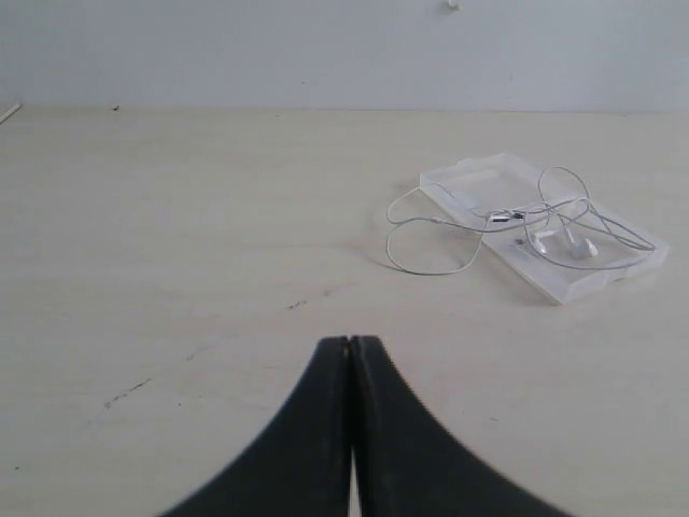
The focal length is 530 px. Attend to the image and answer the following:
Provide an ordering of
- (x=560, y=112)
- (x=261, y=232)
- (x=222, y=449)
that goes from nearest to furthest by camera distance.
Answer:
(x=222, y=449), (x=261, y=232), (x=560, y=112)

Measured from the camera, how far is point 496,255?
436 millimetres

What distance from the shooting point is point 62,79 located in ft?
2.058

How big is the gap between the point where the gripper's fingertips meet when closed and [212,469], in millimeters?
194

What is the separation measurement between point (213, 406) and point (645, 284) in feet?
1.094

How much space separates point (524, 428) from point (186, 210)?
1.054 ft

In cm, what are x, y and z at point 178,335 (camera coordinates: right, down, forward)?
(-10.8, 6.7, 35.1)

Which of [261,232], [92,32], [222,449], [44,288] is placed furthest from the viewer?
[92,32]

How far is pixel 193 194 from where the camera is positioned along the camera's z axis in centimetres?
49.2

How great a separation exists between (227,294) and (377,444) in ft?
1.056

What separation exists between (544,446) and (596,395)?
5.6 centimetres

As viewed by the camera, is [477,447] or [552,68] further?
[552,68]

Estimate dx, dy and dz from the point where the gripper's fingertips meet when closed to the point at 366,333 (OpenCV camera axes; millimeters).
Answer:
(15, 35, 240)

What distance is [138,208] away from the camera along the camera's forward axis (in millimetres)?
470

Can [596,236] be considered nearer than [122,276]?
No

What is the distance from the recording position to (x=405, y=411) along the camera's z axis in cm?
8.5

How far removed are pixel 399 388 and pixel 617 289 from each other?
1.231 ft

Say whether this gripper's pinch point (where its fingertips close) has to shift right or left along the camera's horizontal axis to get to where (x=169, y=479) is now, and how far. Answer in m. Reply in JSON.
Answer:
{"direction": "left", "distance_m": 0.090}

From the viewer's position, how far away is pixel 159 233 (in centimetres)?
44.2

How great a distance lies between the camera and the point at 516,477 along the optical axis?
0.281 meters

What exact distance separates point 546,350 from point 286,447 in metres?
0.319

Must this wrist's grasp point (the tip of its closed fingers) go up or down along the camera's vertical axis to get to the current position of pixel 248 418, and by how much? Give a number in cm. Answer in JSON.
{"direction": "down", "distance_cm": 7.3}

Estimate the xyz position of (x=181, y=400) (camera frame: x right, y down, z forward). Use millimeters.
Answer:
(-94, 96, 311)

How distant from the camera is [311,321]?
14.42 inches

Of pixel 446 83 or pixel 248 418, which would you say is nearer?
pixel 248 418

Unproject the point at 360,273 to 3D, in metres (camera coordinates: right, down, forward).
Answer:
(0.014, 0.030, 0.411)

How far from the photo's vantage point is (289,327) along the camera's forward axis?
0.361 metres
